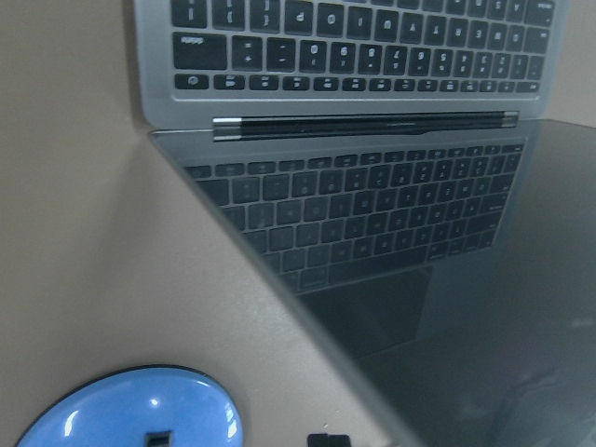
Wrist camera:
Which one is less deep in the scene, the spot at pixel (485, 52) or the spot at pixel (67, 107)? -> The spot at pixel (67, 107).
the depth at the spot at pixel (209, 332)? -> 271 millimeters.
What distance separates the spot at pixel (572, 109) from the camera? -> 372 millimeters.
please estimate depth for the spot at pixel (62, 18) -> 186 millimeters.
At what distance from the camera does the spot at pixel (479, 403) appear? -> 90 millimeters.
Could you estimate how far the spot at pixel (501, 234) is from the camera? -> 148 millimeters.
